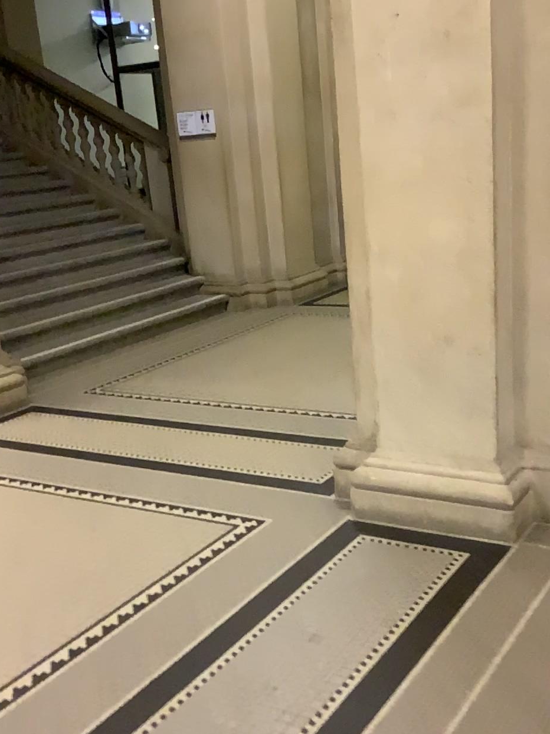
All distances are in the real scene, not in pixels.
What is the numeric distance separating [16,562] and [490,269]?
87.0 inches

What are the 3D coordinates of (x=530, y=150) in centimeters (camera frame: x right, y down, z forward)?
(94, -80, 347)

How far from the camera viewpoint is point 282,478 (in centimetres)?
452

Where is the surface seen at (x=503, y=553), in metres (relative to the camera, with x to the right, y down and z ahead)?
(0.86, 0.70, 3.49)

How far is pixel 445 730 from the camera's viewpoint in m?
2.49

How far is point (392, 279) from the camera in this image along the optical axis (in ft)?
12.0

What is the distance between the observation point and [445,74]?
3.37m

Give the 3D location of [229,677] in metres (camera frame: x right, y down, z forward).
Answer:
(-0.14, 0.95, 2.85)

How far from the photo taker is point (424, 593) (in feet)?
10.6

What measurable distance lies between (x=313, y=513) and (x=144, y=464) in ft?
3.65

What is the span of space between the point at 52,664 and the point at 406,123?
2259 millimetres

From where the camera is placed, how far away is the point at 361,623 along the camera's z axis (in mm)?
3085

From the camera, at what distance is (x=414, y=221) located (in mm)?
3553

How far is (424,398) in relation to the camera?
12.2 feet

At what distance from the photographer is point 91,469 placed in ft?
15.7
